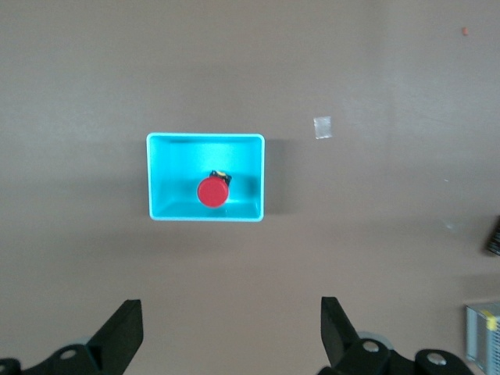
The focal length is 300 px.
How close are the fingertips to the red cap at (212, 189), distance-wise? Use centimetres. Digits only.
23.0

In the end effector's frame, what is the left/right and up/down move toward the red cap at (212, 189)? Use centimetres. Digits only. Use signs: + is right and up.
-4.0, 4.5

